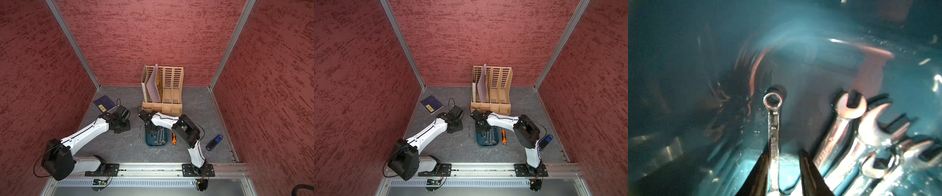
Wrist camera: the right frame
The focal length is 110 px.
camera range to the point at [860, 127]: 3.1 inches
depth reading for the slim wrench located at [773, 135]: 3.3 inches
the point at [843, 148] camera depth: 3.5 inches
distance camera to the point at [796, 57]: 2.7 inches
distance camera to the point at [766, 130]: 3.3 inches
depth reading for the point at [813, 79]: 2.9 inches
